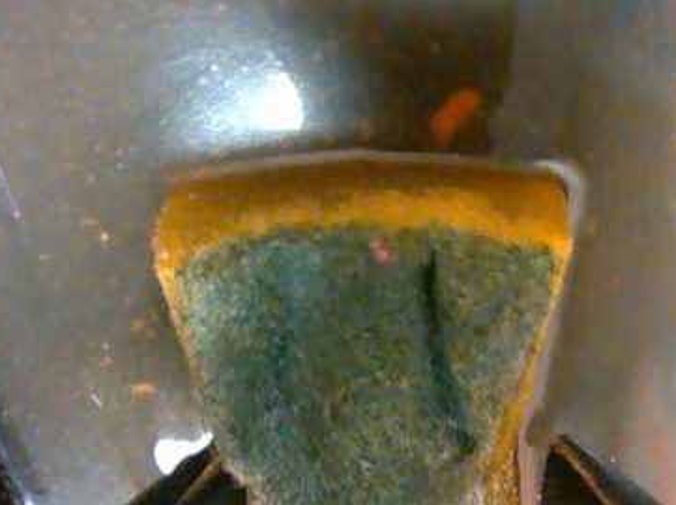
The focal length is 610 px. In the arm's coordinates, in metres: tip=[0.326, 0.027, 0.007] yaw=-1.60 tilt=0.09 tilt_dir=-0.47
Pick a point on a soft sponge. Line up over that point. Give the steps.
Soft sponge: at (360, 339)
Spot straight below the gripper: (392, 465)
Offset right in the image ≈ -0.004 m
Offset up in the image ≈ 0.029 m
Image right, in the arm's axes = (cos(yaw), sin(yaw)) = (cos(-1.60), sin(-1.60)) = (-0.029, -1.000)
Image up, in the arm's axes = (-sin(yaw), cos(yaw)) = (1.000, -0.029)
Move = offset right * image right + offset up * image up = -0.004 * (-0.029, -1.000) + 0.029 * (1.000, -0.029) = (0.029, 0.003) m
New position = tip + move = (0.326, 0.027) + (0.029, 0.003) = (0.355, 0.030) m
Distance to move = sqrt(0.029^2 + 0.003^2) = 0.029 m
Lined up before the move (within 0.02 m)? 0.029 >= 0.02, so no
